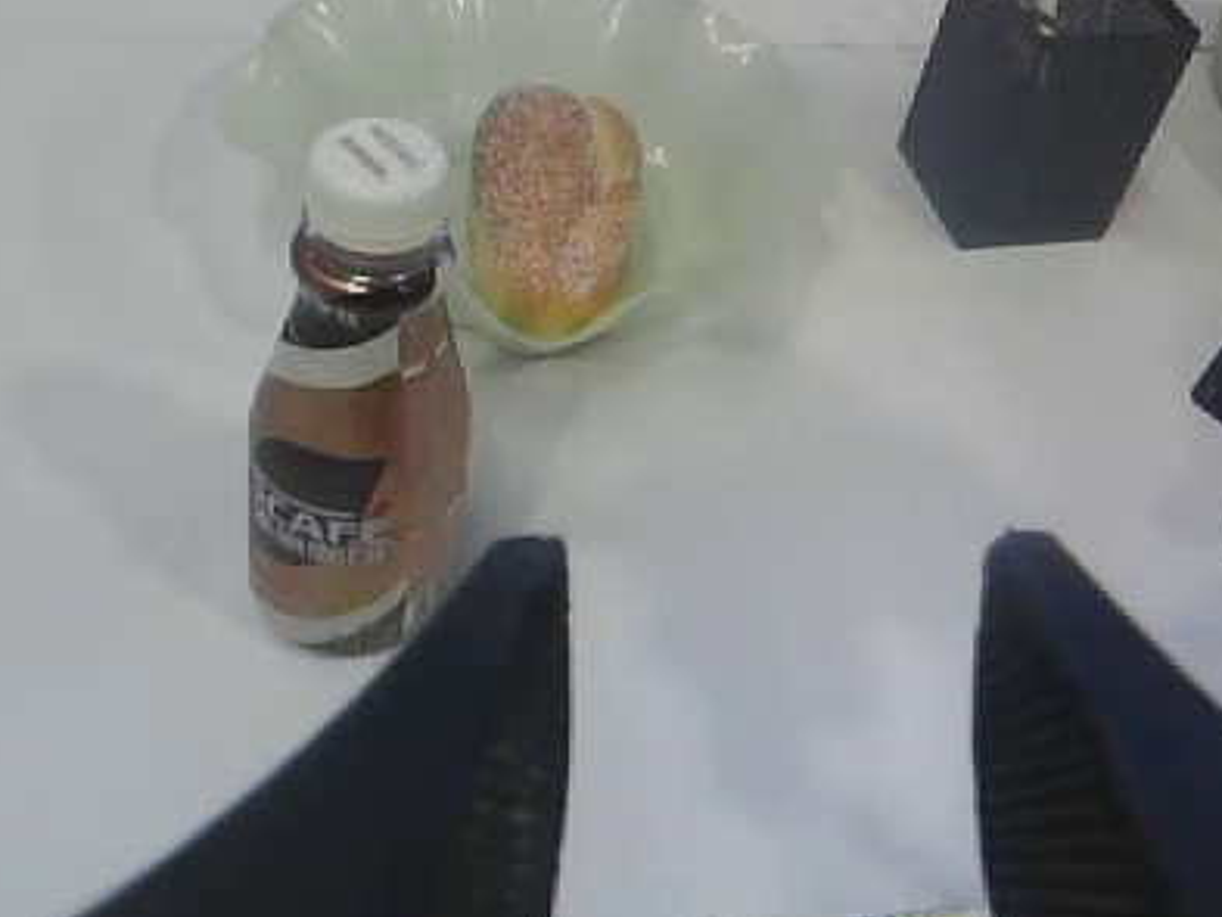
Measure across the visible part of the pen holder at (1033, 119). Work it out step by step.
True span ≈ 9.4 cm
Edge pixels: (931, 56), (1151, 133)
Span in the image = sqrt((1151 - 931)^2 + (133 - 56)^2) = 233 px
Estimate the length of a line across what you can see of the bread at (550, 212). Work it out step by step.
True span ≈ 5.8 cm
Edge pixels: (471, 212), (638, 212)
Span in the image = 638 - 471 = 167 px
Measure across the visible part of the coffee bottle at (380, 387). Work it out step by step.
True span ≈ 5.0 cm
Edge pixels: (259, 387), (464, 387)
Span in the image = 464 - 259 = 205 px
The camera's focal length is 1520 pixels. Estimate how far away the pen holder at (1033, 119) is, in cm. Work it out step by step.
Distance from the camera = focal length * true span / span in the image = 1520 * 9.4 / 233 = 61.3 cm
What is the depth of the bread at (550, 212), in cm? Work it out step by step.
Distance from the camera = focal length * true span / span in the image = 1520 * 5.8 / 167 = 52.8 cm
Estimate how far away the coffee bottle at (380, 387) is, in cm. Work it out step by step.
Distance from the camera = focal length * true span / span in the image = 1520 * 5.0 / 205 = 37.1 cm
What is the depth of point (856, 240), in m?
0.624
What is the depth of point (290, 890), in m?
0.073
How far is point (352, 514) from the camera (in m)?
0.391
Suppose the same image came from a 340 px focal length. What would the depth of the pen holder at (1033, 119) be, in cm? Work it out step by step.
Distance from the camera = focal length * true span / span in the image = 340 * 9.4 / 233 = 13.7 cm
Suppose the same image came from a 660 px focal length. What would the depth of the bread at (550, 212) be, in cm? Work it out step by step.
Distance from the camera = focal length * true span / span in the image = 660 * 5.8 / 167 = 22.9 cm
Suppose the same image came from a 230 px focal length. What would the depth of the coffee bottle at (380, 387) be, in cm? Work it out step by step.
Distance from the camera = focal length * true span / span in the image = 230 * 5.0 / 205 = 5.6 cm
